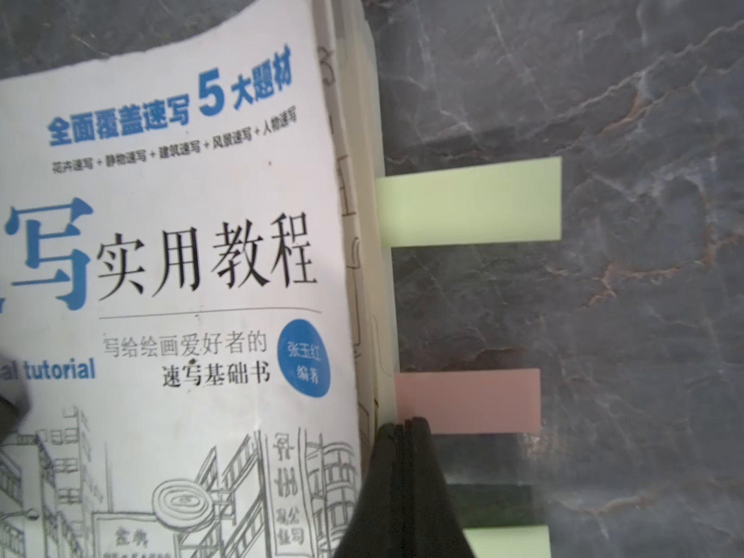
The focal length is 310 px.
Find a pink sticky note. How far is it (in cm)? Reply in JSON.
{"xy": [470, 400], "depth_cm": 10.0}
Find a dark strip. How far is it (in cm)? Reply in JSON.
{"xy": [494, 504], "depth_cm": 10.8}
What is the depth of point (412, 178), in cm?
9.2
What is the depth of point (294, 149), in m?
0.094
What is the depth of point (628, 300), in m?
0.100
